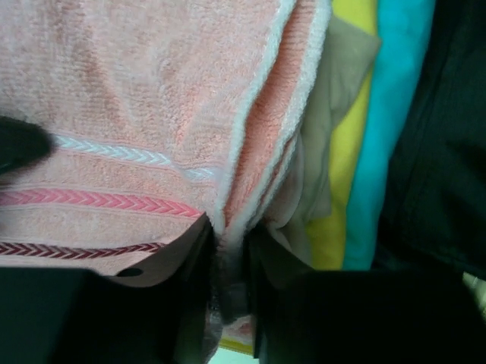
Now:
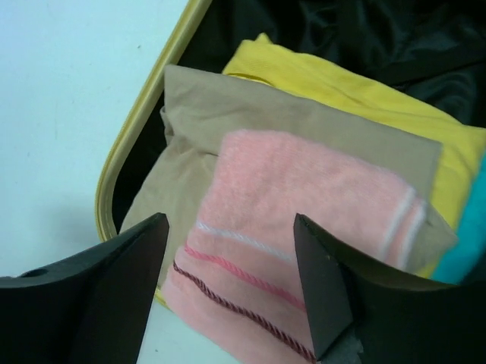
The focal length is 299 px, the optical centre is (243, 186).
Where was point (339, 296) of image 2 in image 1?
on the gripper
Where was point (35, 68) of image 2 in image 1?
out of view
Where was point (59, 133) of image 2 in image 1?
out of view
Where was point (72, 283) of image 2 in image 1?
on the gripper
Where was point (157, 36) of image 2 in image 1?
out of view
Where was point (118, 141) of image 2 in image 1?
out of view
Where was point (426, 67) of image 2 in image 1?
out of view
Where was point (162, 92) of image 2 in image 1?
out of view
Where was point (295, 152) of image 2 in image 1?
out of view
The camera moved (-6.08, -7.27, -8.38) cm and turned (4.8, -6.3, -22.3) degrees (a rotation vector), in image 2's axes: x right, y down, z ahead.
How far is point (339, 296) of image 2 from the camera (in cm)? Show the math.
Same point in image 1: it moves with the camera, so can't triangulate
Estimated depth: about 8.0 cm
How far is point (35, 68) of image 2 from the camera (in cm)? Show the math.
Same point in image 1: out of view, so can't triangulate
Estimated depth: about 49.0 cm
